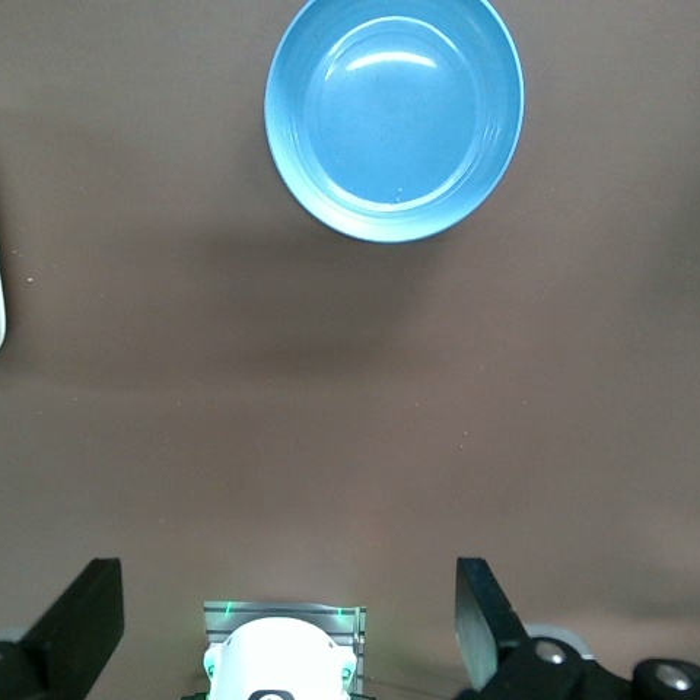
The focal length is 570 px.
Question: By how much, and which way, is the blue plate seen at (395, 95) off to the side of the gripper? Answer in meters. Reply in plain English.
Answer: Seen from the wrist camera, the blue plate seen at (395, 95) is offset from the fingertips by 0.064 m right.

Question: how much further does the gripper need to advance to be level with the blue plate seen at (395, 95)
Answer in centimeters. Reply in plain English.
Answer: Projected onto the approach axis, the distance from the fingertips to the blue plate seen at (395, 95) comes to 30.3 cm.

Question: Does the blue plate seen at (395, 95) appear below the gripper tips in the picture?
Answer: No.

